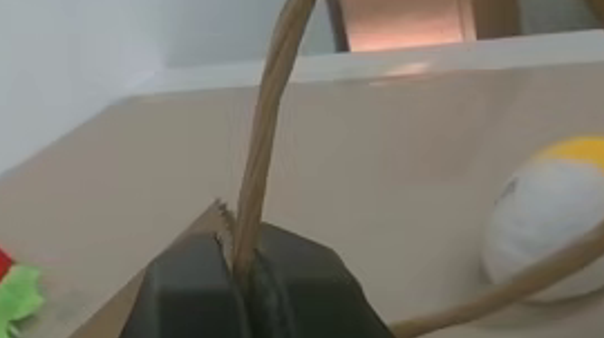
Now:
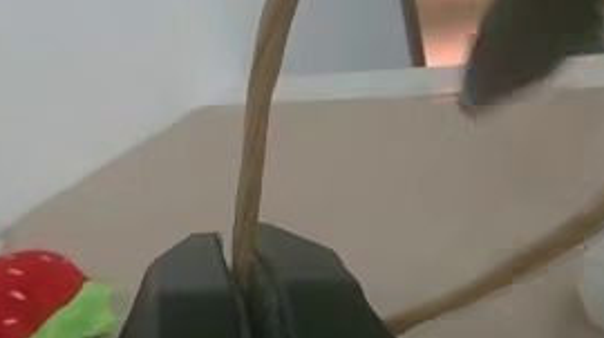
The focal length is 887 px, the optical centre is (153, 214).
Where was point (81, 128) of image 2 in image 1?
[8, 117]
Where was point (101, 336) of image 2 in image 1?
[29, 319]
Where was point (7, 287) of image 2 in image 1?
out of view
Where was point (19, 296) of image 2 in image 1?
out of view
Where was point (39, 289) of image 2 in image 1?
out of view
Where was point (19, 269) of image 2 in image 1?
out of view
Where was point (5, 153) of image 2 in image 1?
out of view
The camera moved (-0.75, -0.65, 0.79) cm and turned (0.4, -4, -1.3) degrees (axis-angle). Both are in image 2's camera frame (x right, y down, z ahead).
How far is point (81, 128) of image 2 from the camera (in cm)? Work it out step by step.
Match in image 1: (8, 117)
Lens distortion: small
Without the rotation = (8, 117) rotated by (-0.4, 4, 1.3) degrees = (73, 122)
Parallax in x = 73 − 81 = -8 px, too small to triangulate
Estimated depth ≈ 77.5 cm
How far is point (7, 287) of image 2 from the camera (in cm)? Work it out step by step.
Match in image 1: out of view, so can't triangulate
Estimated depth ≈ 47.6 cm
